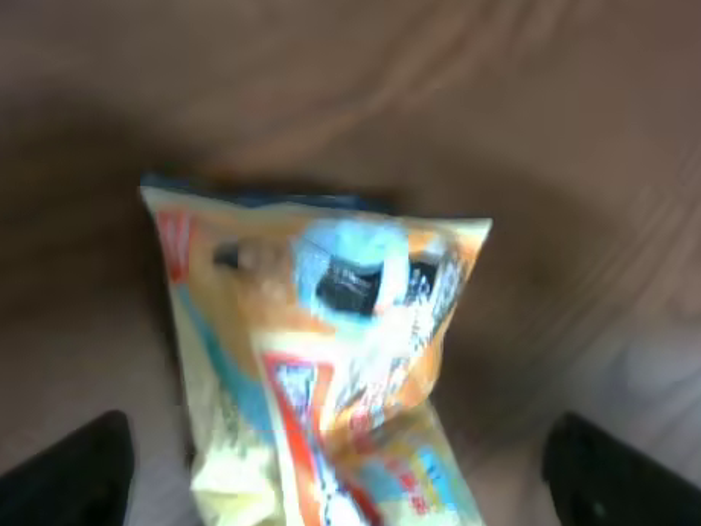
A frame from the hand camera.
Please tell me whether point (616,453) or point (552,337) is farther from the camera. point (552,337)
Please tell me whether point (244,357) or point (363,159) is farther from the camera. point (363,159)
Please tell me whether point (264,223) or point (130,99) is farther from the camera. point (130,99)
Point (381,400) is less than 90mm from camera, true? no
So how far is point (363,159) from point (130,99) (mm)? roughly 106mm
